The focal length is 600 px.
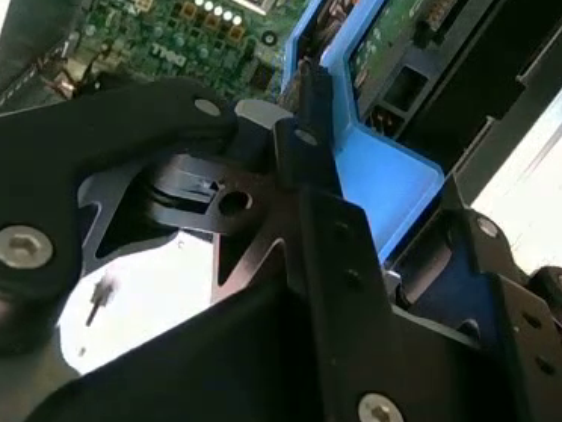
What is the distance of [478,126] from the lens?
0.132 m

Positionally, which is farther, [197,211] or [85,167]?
[197,211]

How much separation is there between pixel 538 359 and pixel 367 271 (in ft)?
0.093

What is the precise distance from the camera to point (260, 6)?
418 mm

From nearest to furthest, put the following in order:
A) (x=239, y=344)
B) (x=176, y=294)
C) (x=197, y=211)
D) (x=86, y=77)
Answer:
1. (x=239, y=344)
2. (x=197, y=211)
3. (x=86, y=77)
4. (x=176, y=294)

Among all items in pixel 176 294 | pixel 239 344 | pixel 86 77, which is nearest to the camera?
pixel 239 344

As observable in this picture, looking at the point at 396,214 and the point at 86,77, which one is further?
the point at 86,77

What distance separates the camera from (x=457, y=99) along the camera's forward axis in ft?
0.427

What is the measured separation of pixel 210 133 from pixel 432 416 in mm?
57

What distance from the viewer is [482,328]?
9.6 cm

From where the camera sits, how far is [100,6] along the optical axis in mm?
428

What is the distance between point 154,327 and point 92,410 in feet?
1.901

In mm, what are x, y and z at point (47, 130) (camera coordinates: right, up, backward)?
(-33, 11, -86)

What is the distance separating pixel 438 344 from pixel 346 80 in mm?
78

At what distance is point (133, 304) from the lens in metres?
0.604

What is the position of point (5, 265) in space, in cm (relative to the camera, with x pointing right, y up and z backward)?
(-3.0, -0.6, -6.7)

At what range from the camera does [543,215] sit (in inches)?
21.05

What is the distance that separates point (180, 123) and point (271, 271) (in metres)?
0.029

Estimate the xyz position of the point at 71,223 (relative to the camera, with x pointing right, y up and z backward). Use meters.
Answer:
(-0.025, -0.001, -0.075)

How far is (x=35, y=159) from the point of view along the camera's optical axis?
0.081 meters

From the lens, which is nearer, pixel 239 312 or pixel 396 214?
pixel 239 312

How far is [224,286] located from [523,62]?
7.9 centimetres

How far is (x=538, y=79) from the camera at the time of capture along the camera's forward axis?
284mm
